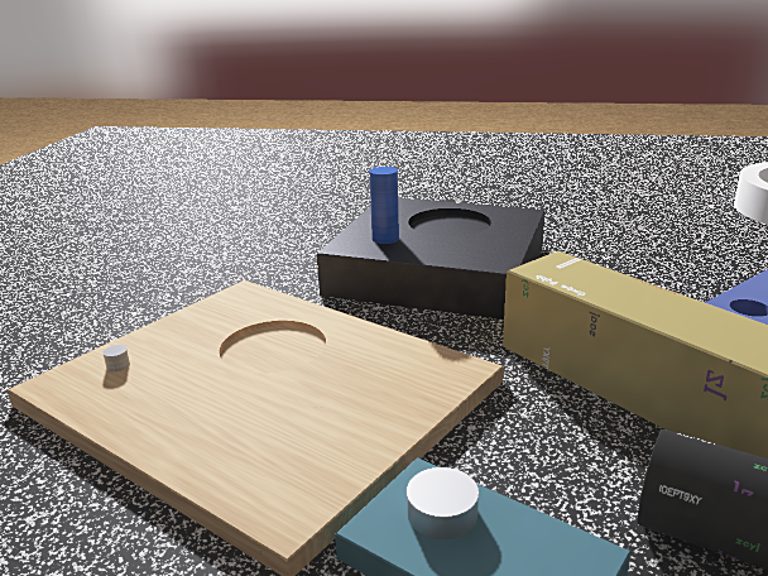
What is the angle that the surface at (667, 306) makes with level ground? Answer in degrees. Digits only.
0
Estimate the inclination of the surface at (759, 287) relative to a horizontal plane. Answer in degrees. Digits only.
0
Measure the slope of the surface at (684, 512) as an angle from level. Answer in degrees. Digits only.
79
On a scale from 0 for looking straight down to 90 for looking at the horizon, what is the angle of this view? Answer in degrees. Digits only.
65
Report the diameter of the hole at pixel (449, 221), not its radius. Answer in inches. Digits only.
2
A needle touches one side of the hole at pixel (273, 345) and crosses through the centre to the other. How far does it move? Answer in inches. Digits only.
2
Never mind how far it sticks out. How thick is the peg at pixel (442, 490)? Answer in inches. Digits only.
1
